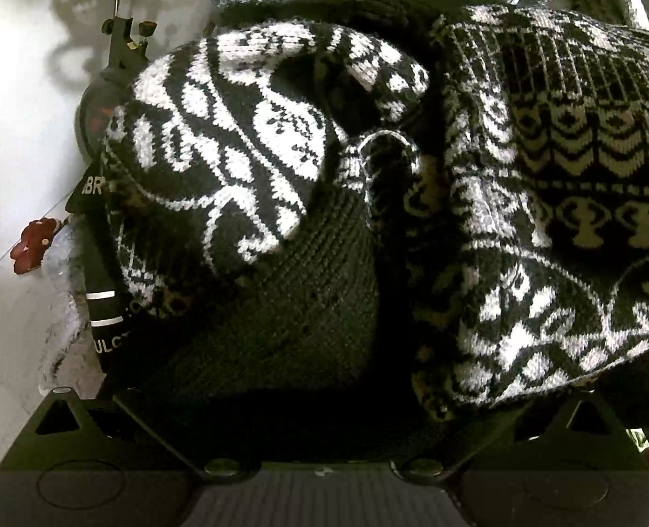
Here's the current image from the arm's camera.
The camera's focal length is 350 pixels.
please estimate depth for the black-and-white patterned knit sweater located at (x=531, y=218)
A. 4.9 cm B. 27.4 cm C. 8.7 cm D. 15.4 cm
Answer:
C
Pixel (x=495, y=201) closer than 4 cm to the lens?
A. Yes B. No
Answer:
B
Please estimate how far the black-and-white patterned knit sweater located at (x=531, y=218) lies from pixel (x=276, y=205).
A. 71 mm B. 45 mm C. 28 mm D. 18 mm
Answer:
A
